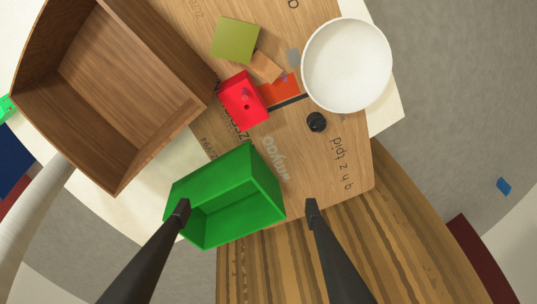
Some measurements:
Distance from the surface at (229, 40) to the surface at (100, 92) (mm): 247 mm
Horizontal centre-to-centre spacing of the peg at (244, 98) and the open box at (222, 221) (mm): 213 mm
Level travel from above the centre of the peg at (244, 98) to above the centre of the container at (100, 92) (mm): 198 mm
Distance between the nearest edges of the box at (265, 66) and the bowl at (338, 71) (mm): 28 mm
